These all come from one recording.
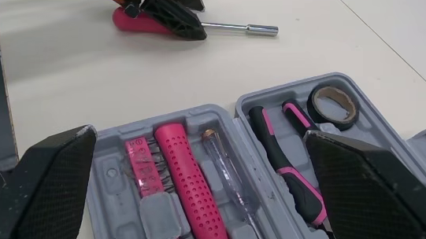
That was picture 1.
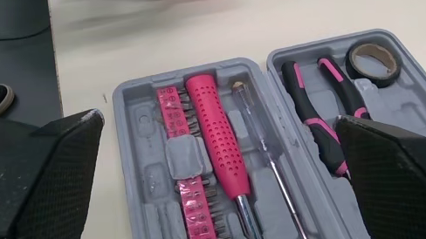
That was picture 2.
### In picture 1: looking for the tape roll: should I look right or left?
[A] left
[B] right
B

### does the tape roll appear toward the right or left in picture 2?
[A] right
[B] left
A

